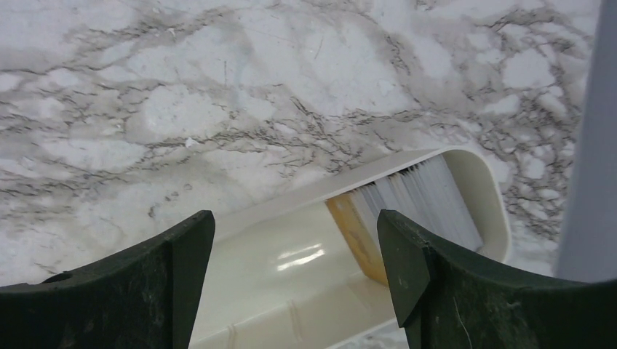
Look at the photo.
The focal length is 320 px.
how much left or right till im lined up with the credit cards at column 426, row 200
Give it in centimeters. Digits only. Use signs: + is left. -9.3
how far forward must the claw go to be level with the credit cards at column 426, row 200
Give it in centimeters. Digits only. 5.4
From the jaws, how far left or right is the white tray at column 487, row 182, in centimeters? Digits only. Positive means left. -14.1
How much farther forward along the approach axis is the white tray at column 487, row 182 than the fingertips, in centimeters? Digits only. 6.5
